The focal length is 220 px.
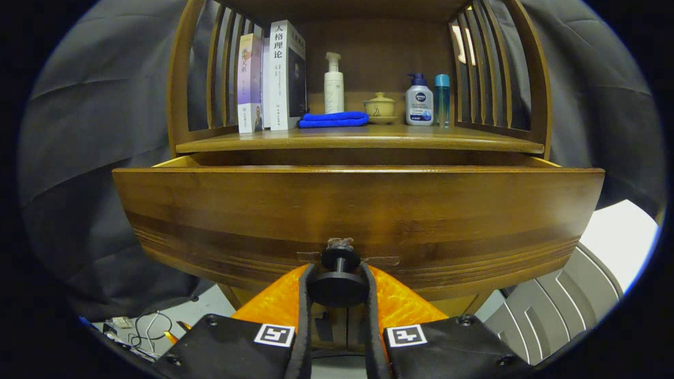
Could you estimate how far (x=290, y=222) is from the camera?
0.163 metres

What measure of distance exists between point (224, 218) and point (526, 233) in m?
0.269

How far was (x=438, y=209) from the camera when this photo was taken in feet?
0.489

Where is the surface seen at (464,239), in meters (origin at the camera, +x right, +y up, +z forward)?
(0.104, -0.049, 0.157)

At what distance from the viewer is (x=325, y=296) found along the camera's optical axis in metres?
0.119

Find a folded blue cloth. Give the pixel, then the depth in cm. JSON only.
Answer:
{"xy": [333, 120], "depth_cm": 40.6}

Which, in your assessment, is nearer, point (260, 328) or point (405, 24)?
point (260, 328)

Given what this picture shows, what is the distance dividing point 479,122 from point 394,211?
39.9 cm

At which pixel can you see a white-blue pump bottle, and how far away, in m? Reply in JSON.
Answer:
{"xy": [419, 101], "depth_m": 0.427}

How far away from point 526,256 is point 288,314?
0.707 feet

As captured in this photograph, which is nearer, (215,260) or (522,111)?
(215,260)

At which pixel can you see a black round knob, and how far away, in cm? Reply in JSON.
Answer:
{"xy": [339, 280], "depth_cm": 11.9}

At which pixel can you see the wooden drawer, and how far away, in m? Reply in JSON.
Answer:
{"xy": [358, 212], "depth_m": 0.154}

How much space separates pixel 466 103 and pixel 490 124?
143 mm

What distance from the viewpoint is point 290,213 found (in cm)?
16.0

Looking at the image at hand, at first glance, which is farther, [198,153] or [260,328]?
[198,153]

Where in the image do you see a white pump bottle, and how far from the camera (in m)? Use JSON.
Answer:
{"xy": [333, 84], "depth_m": 0.430}

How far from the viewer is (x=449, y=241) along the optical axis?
159 millimetres

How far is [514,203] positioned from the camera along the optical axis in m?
0.138

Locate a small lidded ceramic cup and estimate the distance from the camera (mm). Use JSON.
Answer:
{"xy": [380, 107], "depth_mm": 444}

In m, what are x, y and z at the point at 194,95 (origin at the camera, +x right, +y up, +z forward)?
(-0.553, 0.405, 0.656)

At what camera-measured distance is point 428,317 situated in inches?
3.04

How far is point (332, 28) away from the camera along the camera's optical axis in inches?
18.18
